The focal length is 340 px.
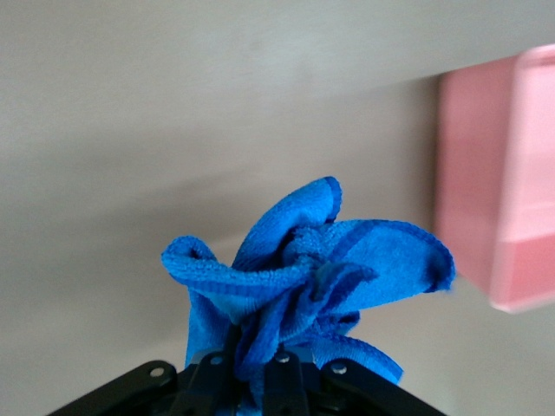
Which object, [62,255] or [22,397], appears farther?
[22,397]

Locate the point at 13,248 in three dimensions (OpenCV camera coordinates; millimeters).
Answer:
(-240, 35, 300)

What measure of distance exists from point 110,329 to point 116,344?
20 mm

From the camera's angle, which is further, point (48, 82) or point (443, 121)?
point (443, 121)

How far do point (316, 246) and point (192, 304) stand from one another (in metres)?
0.057

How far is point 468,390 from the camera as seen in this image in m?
0.515

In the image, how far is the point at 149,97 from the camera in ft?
0.948

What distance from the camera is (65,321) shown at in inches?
13.05

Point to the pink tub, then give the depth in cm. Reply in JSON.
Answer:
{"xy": [499, 182], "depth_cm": 30.1}

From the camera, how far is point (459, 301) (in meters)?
0.452

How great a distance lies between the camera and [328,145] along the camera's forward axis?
1.117 feet

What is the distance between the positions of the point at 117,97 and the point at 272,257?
233 millimetres

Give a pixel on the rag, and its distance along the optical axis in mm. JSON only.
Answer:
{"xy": [303, 277], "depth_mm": 117}

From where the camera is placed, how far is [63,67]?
0.878 ft

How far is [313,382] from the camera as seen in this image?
4.35 inches

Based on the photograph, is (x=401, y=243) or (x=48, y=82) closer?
(x=401, y=243)

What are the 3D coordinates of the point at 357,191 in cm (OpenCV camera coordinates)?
(8.5, -1.9, 36.4)

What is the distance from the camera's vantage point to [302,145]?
33.4 cm

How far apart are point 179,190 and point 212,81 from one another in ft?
0.342
